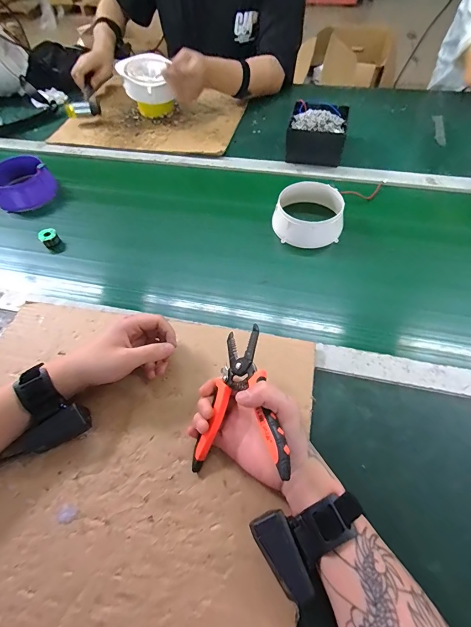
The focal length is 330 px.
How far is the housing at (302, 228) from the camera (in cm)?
59.7
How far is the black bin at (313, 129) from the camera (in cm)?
71.6
